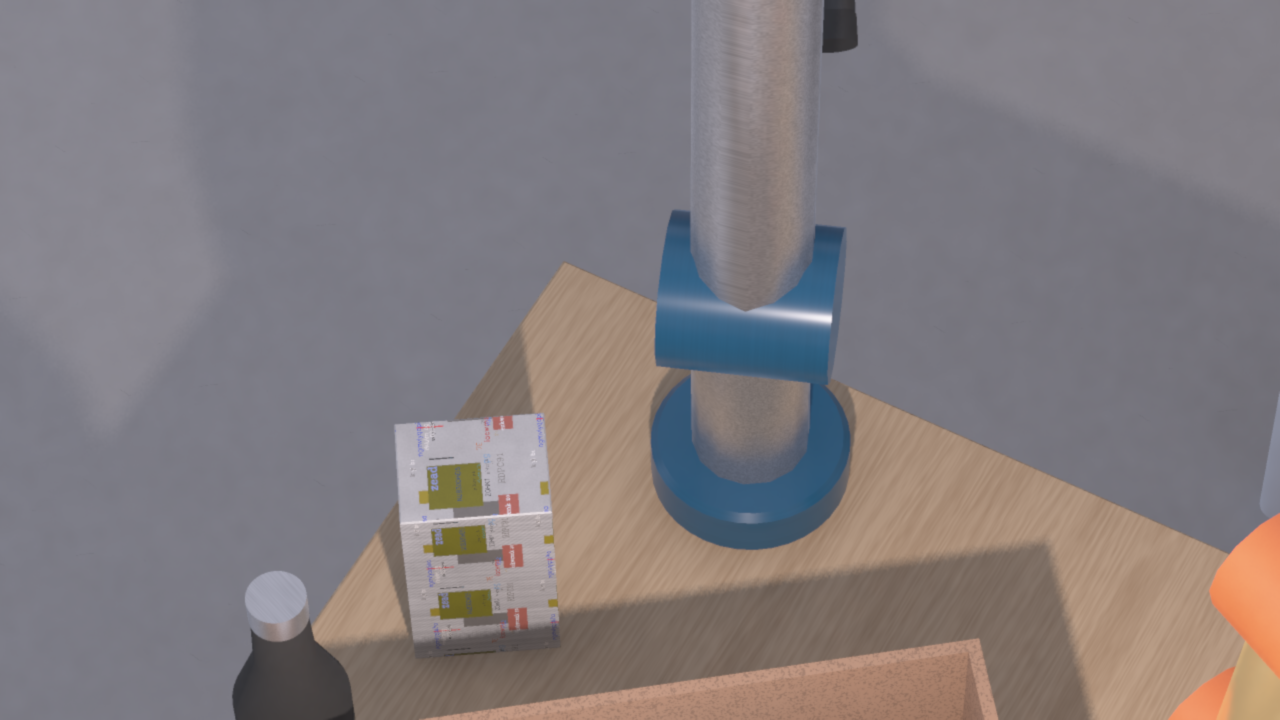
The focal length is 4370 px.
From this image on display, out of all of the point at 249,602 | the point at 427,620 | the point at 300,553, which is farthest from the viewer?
the point at 300,553

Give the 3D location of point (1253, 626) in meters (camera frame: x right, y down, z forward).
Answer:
(0.283, 0.123, 2.019)

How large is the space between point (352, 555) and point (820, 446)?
85.3cm

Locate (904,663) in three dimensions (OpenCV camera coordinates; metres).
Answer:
(0.131, 0.151, 2.172)

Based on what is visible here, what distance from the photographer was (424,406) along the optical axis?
327.0 cm

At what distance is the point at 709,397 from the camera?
7.683 ft

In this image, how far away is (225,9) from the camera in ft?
11.459

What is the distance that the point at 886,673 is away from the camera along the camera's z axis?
217.7 cm

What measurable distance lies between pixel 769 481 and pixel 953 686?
0.235m

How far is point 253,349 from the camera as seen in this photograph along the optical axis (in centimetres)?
330.2

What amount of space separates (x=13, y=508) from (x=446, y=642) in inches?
36.80

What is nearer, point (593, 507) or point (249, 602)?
point (249, 602)

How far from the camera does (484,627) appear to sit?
235.2 centimetres

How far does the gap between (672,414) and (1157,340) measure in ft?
3.114

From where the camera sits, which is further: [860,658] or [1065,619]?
[1065,619]

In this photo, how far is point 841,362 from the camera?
328.6 cm

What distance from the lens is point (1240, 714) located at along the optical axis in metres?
2.073
